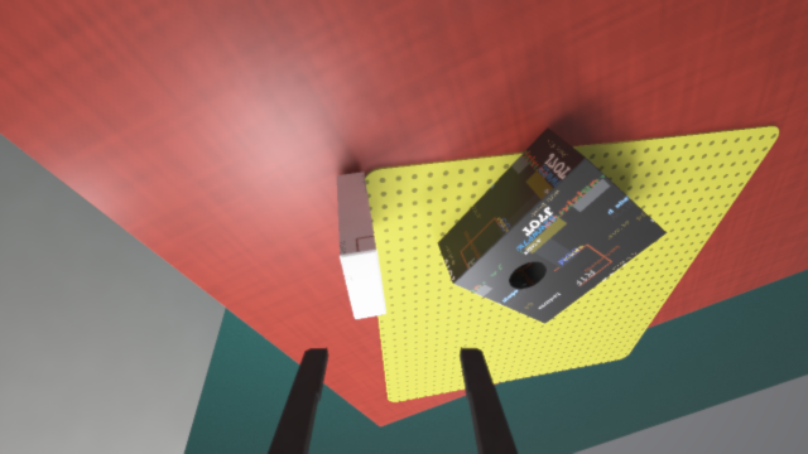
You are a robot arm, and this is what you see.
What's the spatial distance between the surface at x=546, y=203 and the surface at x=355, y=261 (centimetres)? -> 10.1
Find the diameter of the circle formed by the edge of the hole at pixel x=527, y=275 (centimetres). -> 2.3
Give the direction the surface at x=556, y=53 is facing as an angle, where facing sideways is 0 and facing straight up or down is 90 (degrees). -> 90
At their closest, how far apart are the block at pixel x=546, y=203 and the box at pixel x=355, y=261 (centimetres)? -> 4.5
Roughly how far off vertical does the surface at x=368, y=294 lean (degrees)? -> 90
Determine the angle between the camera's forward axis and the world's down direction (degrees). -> 39
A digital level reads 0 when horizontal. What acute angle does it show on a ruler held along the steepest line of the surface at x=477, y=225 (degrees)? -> 90
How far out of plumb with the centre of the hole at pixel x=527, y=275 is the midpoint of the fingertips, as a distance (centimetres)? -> 10.0
